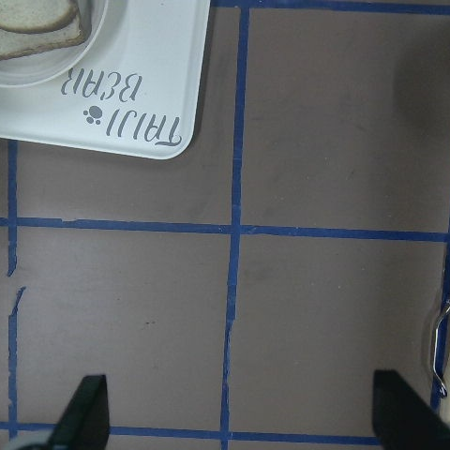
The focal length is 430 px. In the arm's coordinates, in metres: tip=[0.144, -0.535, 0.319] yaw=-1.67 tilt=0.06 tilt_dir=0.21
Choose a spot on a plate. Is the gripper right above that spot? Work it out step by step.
Plate: at (35, 70)
Spot straight below the gripper: (222, 265)
Offset right in the picture ~ -0.198 m
Offset up in the picture ~ 0.214 m
Picture right, in the arm's axes = (cos(yaw), sin(yaw)) = (cos(-1.67), sin(-1.67)) = (-0.099, -0.995)
Picture up, in the arm's axes = (-sin(yaw), cos(yaw)) = (0.995, -0.099)
Move = offset right * picture right + offset up * picture up = -0.198 * (-0.099, -0.995) + 0.214 * (0.995, -0.099) = (0.233, 0.176) m
Target = tip + move = (0.144, -0.535) + (0.233, 0.176) = (0.377, -0.359) m
Distance to move = sqrt(0.233**2 + 0.176**2) = 0.292 m
Lined up (within 0.02 m)? 0.292 >= 0.02, so no
